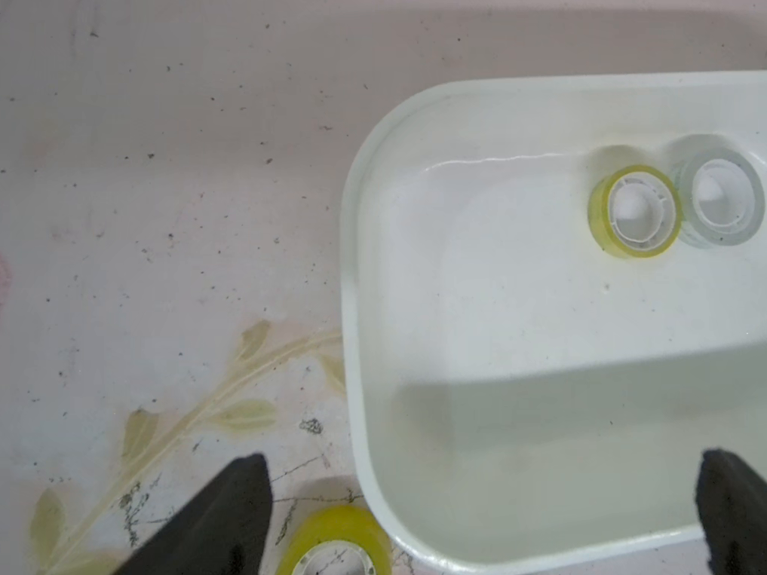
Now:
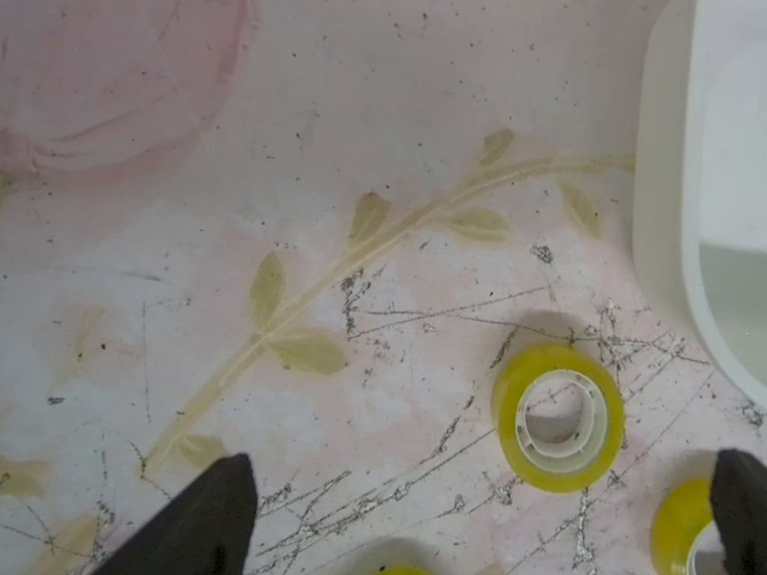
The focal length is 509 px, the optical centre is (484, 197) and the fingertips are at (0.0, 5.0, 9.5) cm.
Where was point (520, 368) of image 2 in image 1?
[293, 544]
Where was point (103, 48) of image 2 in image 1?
out of view
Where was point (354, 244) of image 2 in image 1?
[128, 461]
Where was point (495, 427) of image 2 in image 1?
out of view
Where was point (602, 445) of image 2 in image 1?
out of view
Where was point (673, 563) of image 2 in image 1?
out of view
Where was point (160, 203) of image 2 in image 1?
out of view
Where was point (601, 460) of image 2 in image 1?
out of view
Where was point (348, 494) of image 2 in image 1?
out of view
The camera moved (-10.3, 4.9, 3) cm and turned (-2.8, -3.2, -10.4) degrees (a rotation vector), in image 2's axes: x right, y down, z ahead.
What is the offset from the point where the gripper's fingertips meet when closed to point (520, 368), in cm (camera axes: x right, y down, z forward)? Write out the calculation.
Match in image 1: (293, 544)
Lens distortion: small
Without the rotation = (293, 544) rotated by (2.8, 3.2, 10.4) degrees = (276, 467)
Shift in x = 276 - 520 = -244 px
Pixels from centre = 276 - 484 = -208 px
Depth = (focal length × move right - pixels from centre × move ahead) / shift = (509 × (-10.3) - (-208) × 3) / (-244) = (-5242.7 - (-624)) / (-244) = -4618.7 / (-244) = 18.9 cm
Right of the camera ≈ 1.3 cm
Down from the camera ≈ 5.9 cm
Offset = (right, down, depth) - fingertips = (1.3, 5.9, 18.9) - (0.0, 5.0, 9.5) = (1.3, 0.9, 9.4) cm
If I closed now, would that point be between the fingertips? no
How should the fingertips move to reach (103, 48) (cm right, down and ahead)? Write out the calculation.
Match in image 1: out of view, so can't triangulate
Depth by eye ≈ 18.9 cm
Right of the camera ≈ -14.1 cm
Down from the camera ≈ -5.2 cm
Offset = (right, down, depth) - fingertips = (-14.1, -5.2, 18.9) - (0.0, 5.0, 9.5) = (-14.1, -10.2, 9.4) cm
If I closed now, would that point be between the fingertips? no
